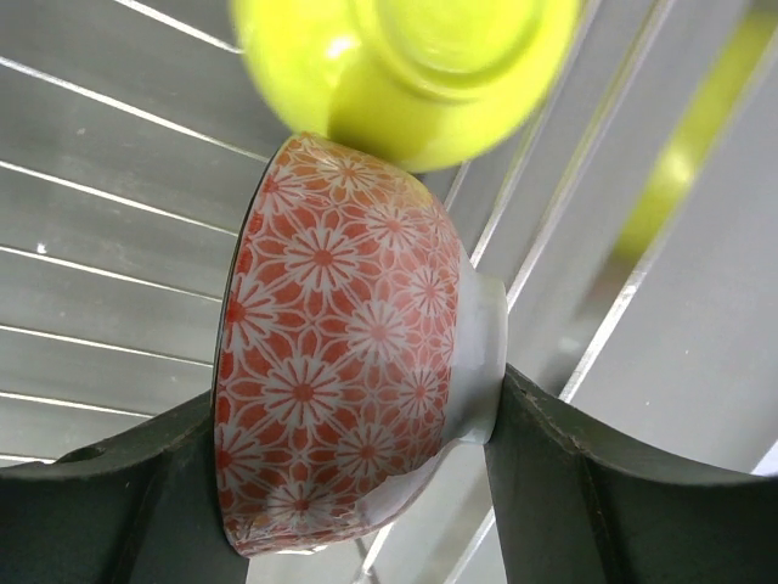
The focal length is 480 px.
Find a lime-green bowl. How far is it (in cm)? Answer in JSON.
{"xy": [413, 73], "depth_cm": 12.1}
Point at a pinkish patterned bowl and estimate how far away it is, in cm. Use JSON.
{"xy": [347, 389], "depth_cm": 8.7}
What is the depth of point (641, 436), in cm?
35.2
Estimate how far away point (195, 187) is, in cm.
19.3
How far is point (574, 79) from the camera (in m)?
0.219
